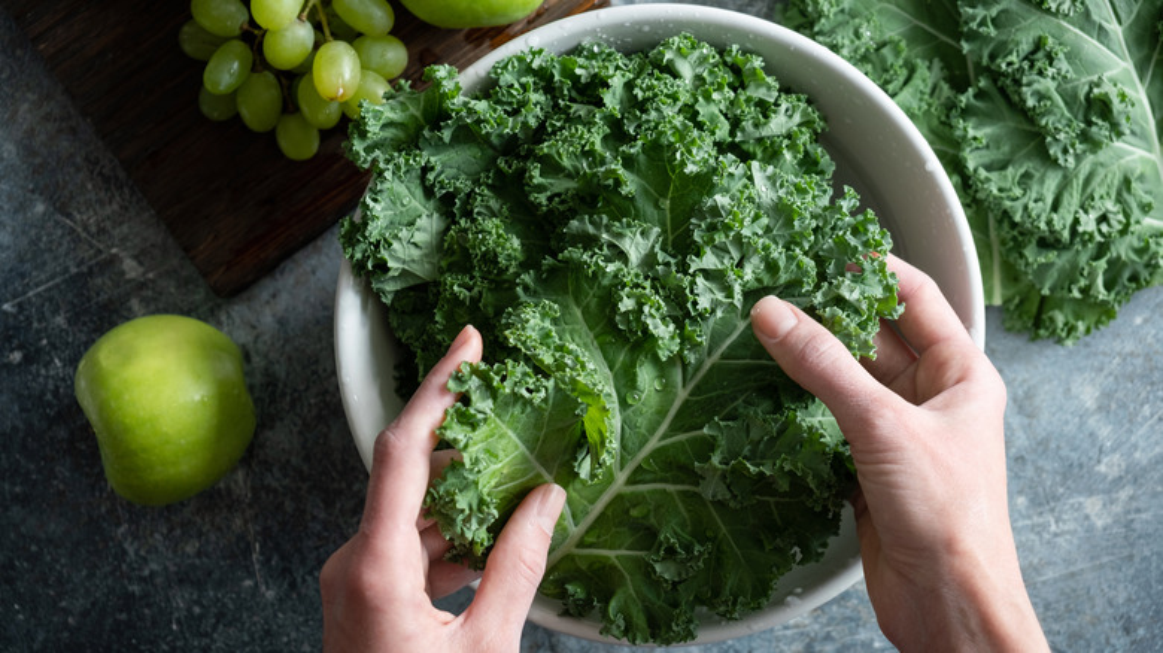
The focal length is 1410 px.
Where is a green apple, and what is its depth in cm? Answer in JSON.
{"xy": [166, 406], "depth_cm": 54.9}
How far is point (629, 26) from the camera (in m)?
0.50
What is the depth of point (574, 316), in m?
0.45
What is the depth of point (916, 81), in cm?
57.2
